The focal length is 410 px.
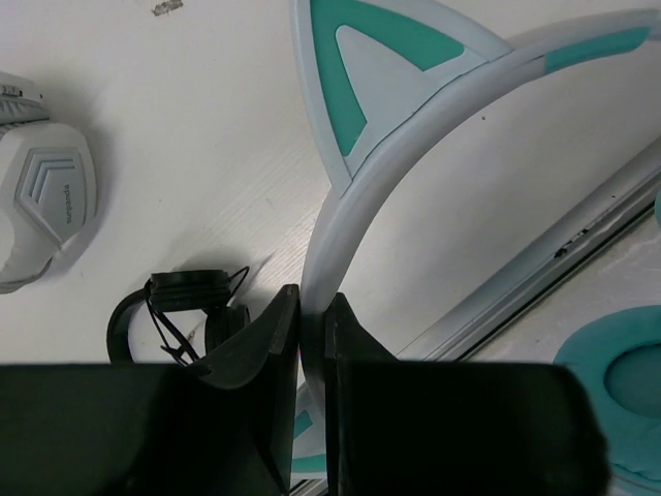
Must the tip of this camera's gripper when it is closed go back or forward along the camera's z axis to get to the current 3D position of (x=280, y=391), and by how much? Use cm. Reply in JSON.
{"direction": "back", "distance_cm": 5.7}

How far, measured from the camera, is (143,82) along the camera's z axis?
1.273 feet

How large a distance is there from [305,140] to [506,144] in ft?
0.570

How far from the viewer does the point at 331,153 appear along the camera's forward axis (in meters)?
0.104

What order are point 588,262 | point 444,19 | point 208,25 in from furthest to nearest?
point 208,25
point 588,262
point 444,19

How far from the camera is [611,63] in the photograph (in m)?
0.320

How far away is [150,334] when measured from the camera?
41.3 centimetres

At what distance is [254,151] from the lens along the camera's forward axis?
0.377 meters

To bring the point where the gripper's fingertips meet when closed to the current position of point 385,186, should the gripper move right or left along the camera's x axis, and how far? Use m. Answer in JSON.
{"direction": "right", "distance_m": 0.021}

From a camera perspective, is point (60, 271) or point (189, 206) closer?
point (189, 206)

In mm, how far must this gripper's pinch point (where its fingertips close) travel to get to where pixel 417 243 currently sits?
228

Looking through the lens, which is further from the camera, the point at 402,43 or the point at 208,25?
the point at 208,25

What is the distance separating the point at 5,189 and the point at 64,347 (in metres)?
0.191

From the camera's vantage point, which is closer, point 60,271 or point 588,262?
point 588,262

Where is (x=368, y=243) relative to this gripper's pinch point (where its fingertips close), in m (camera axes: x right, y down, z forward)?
(0.040, -0.024, 0.218)

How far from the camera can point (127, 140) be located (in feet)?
1.301

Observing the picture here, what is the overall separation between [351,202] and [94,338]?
16.49 inches

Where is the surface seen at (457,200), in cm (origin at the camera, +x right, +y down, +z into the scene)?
(11.0, -4.4, 35.1)

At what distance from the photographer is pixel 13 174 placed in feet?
1.059

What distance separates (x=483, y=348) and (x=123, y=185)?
37.7cm

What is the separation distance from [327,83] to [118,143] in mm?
373

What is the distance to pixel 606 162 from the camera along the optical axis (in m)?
0.329

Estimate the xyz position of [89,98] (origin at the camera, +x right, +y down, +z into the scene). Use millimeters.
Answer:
(-240, -152, 399)

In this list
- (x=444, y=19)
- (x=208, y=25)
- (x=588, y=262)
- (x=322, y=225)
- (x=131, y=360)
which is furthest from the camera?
(x=131, y=360)

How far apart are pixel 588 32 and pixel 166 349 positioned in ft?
1.349

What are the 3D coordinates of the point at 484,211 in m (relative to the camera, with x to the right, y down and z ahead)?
(0.133, -0.035, 0.349)

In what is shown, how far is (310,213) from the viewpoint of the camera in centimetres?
37.5
